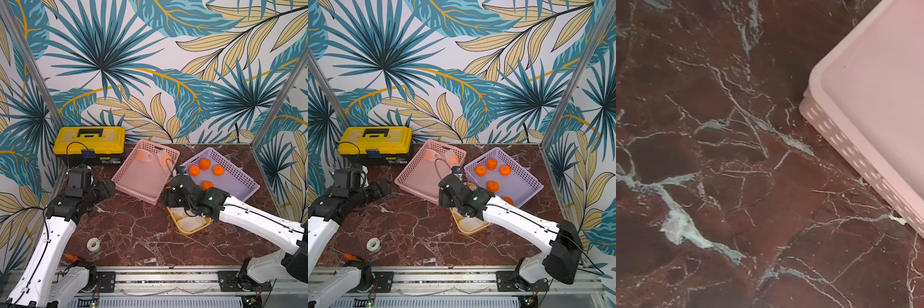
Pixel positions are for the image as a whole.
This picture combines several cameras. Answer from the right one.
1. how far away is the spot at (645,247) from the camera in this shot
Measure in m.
Roughly 0.290 m
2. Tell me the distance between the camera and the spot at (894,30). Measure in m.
Roughly 0.353 m
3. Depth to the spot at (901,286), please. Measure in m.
Roughly 0.316 m
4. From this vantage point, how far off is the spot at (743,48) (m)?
Roughly 0.325 m
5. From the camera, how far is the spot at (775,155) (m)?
Roughly 0.315 m
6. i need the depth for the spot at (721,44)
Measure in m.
Roughly 0.323 m
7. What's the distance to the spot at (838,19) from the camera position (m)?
Roughly 0.347 m
